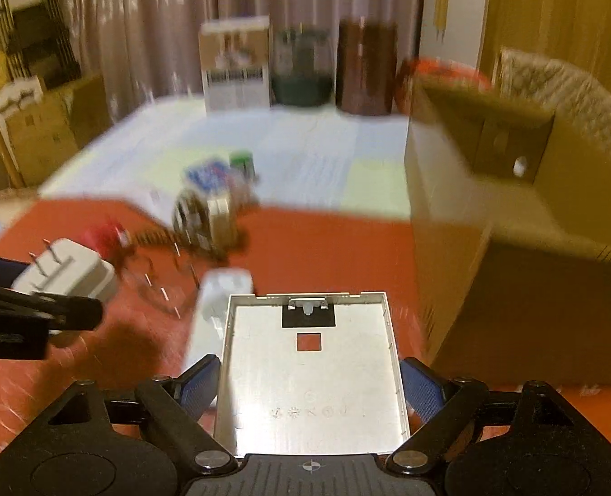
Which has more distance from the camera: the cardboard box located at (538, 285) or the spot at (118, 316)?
The spot at (118, 316)
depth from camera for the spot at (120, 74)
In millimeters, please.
1465 mm
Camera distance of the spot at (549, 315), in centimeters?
14.6 cm
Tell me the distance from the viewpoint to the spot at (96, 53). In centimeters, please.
139.4 cm
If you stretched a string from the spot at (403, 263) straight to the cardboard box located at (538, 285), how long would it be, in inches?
6.6 in
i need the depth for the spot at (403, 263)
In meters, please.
0.301 m
